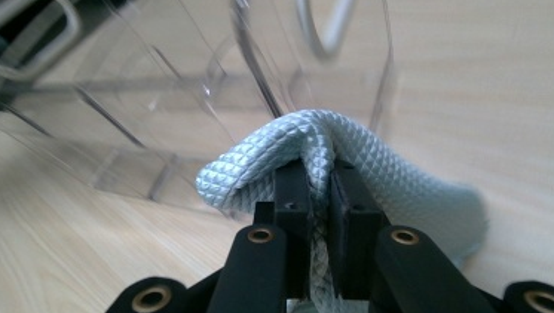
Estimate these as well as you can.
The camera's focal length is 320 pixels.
Where along the depth axis is the cloth at (413, 189), counting from the camera in mm? Number only.
105
For my depth test, please say which of the spot at (196, 156) and the spot at (548, 235) is the farther object.
spot at (196, 156)
Please compare the spot at (12, 209) and the spot at (5, 14) and say which is nearer to the camera.
spot at (5, 14)
Tell me the distance from the viewpoint to the spot at (492, 287). Measure in mm. Number only.
142
Find the real distance, not the image one, between the spot at (548, 235) and the cloth at (413, 189). Measure in mm. Number only.
94
Depth to the spot at (181, 226), please. Measure in mm. Number only.
229
Is the spot at (478, 241) more than 100 millimetres from where the picture was taken?
Yes
